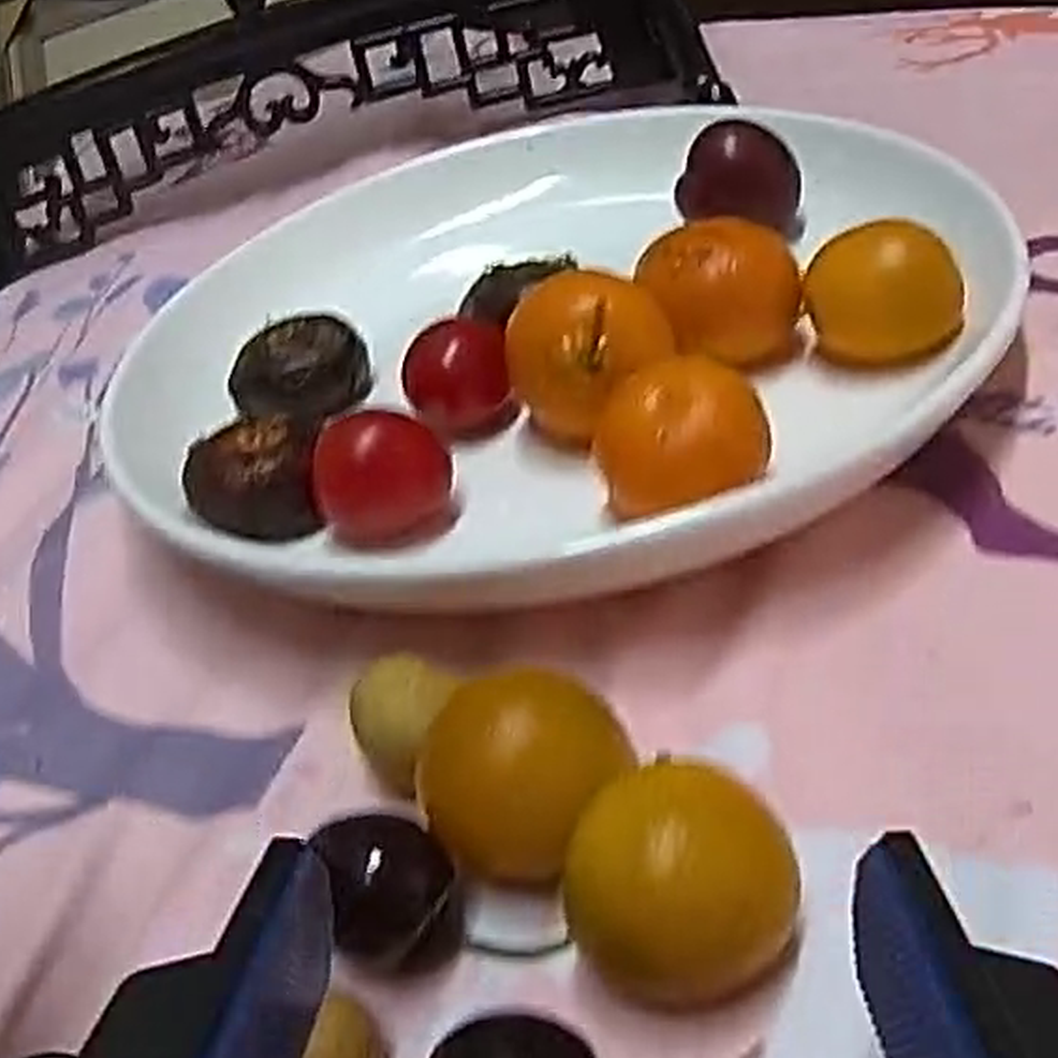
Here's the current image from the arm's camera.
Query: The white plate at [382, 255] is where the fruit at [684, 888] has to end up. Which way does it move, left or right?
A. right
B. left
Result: B.
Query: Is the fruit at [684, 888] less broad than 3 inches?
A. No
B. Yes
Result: B.
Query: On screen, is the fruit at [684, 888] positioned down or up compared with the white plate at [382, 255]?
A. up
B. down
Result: B.
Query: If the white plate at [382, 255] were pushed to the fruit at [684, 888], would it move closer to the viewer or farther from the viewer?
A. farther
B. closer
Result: B.
